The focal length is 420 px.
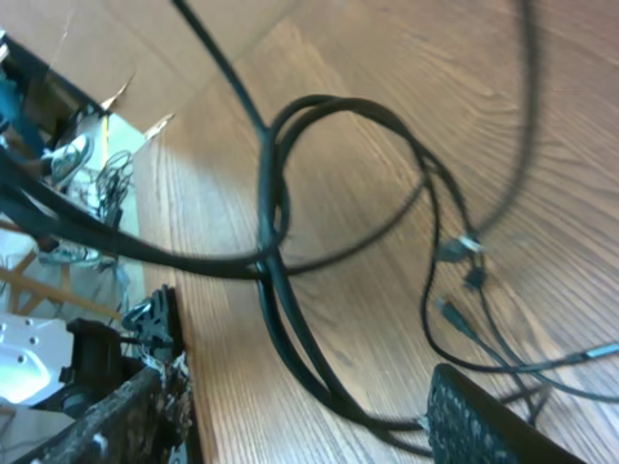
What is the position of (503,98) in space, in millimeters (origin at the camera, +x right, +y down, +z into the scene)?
(211, -145, 451)

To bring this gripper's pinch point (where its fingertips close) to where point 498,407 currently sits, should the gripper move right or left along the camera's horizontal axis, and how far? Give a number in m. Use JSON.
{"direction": "right", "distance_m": 0.032}

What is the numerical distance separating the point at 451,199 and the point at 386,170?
0.094m

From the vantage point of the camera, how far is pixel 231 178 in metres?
0.657

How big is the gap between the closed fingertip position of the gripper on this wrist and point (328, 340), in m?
0.353

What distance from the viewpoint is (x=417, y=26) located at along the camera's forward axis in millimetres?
577

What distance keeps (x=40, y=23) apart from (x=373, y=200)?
0.634 m

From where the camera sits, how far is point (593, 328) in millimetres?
319

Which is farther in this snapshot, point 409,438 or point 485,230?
point 485,230

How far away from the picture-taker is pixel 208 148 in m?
0.731

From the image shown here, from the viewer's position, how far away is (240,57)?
2.676ft

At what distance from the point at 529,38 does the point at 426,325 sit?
1.137 feet

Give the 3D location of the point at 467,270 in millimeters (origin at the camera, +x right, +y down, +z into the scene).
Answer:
(148, 36, 392)

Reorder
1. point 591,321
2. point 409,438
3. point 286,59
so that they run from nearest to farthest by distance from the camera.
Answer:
1. point 591,321
2. point 409,438
3. point 286,59

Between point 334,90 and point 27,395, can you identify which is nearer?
point 27,395

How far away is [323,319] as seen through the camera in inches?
17.89

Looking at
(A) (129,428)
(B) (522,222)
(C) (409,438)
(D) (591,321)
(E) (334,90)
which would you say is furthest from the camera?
(E) (334,90)

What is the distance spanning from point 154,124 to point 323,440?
71.9 centimetres

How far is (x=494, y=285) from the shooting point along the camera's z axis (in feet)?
1.222

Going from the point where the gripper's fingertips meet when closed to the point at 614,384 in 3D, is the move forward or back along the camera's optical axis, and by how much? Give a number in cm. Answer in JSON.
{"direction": "forward", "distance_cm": 20.3}

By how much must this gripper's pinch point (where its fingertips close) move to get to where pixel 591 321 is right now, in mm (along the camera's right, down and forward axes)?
(219, 35, 227)

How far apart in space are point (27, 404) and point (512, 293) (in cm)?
44.9

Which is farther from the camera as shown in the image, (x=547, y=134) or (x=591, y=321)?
(x=547, y=134)

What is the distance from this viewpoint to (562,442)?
300 mm

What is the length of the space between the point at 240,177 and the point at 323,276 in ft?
0.811

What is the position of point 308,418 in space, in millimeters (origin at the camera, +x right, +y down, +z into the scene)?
(-1, 184, 413)

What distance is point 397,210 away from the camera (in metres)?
0.462
